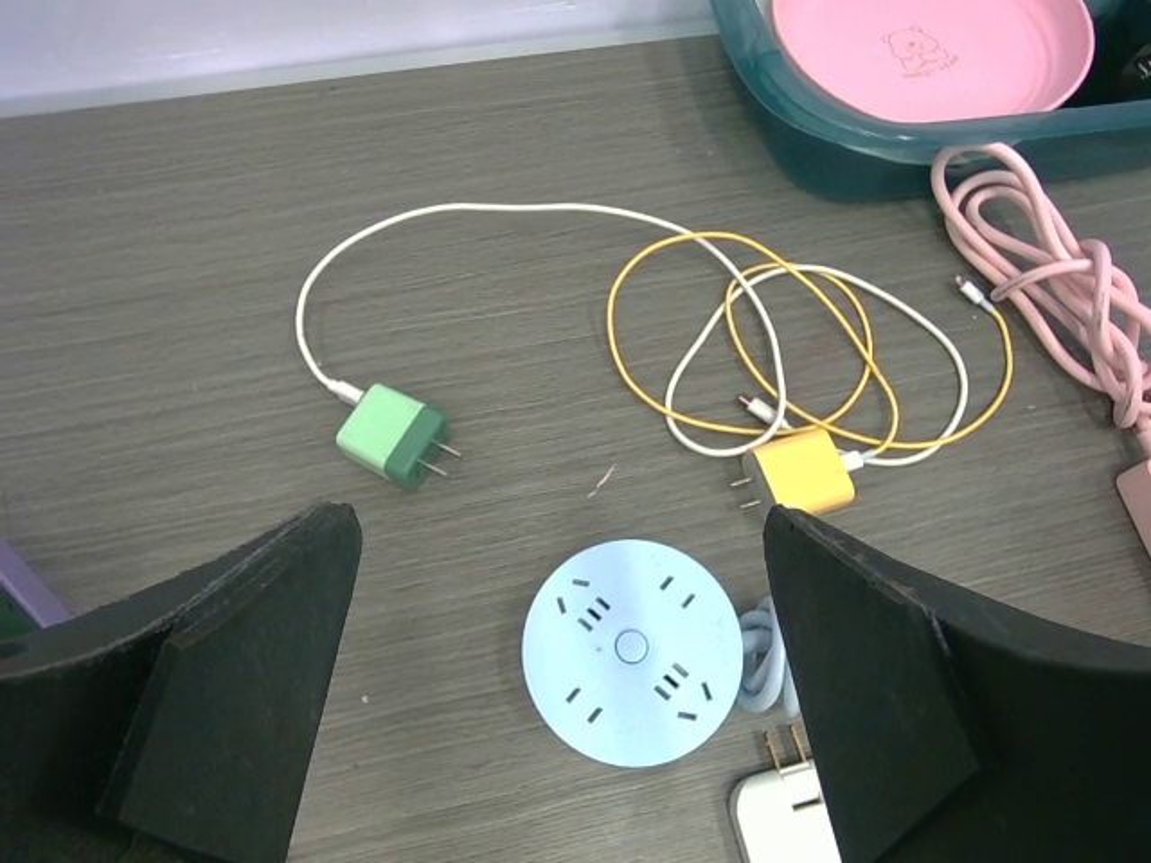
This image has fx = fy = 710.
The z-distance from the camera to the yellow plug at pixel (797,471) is 35.8 cm.
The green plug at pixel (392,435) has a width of 5.0 cm.
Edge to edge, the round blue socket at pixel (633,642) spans 9.8 cm.
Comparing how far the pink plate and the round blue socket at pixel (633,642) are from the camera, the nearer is the round blue socket.
